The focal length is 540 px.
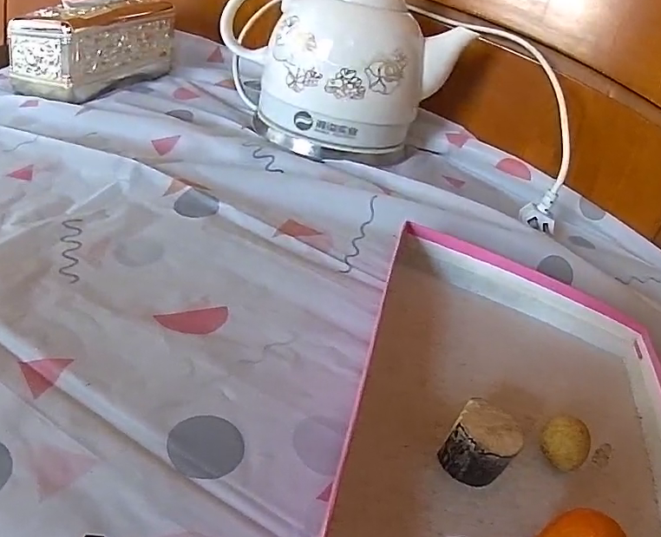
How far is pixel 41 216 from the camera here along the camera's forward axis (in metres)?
0.312

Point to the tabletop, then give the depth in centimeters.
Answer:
(35, 281), 25.6 centimeters

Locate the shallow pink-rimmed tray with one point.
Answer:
[356,442]

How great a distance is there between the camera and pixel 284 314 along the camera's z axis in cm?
27.9

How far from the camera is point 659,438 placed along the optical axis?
0.258 meters

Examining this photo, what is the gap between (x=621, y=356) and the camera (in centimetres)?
33.3

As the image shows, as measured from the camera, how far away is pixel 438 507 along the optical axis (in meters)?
0.197

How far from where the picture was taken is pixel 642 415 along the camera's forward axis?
28.5 centimetres

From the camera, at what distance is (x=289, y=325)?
0.272m

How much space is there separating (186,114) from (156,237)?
0.234 m

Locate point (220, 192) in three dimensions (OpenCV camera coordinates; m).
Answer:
(-0.075, -0.055, 0.370)

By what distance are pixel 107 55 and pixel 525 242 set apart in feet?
1.471

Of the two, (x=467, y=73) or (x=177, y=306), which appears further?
(x=467, y=73)

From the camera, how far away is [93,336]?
232 mm

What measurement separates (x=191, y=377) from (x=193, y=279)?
0.076 metres

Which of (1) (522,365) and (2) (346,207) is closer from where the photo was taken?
(1) (522,365)

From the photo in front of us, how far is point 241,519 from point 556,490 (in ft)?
0.490

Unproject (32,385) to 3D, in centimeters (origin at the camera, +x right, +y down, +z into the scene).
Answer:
(-12.7, 4.5, 19.8)

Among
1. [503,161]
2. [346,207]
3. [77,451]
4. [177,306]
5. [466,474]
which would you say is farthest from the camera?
[503,161]
